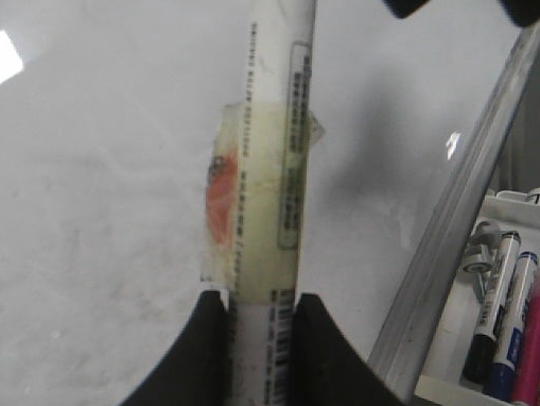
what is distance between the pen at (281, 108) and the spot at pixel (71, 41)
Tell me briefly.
Close to 5.0 inches.
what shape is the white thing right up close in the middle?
a long, straight stick shape
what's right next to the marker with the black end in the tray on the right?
a marker with a blue end
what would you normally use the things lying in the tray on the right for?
they're normally used for writing or drawing.
